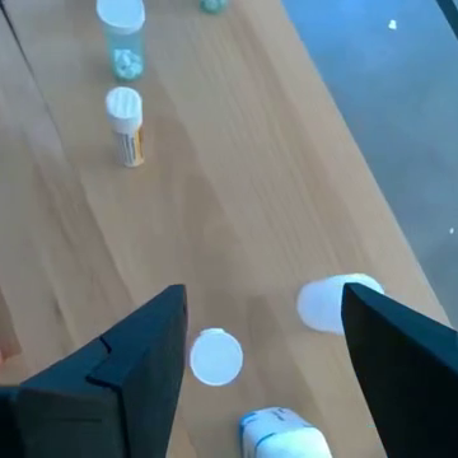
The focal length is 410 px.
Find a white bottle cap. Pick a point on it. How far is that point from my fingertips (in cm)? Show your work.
Where the fingertips would meet: at (272, 300), depth: about 10.9 cm
White bottle cap: at (124, 99), depth: about 21.0 cm
Forward = object depth - fingertip depth = 21.0 - 10.9 = 10.1 cm
Right of the fingertips: about -6.6 cm
Down from the fingertips: about -8.5 cm
Straight-line distance = sqrt(forward^2 + right^2 + down^2) = sqrt(10.1^2 + (-6.6)^2 + (-8.5)^2) = 14.8 cm
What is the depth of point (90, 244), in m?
0.406
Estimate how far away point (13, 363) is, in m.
0.373
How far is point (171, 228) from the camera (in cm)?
27.4
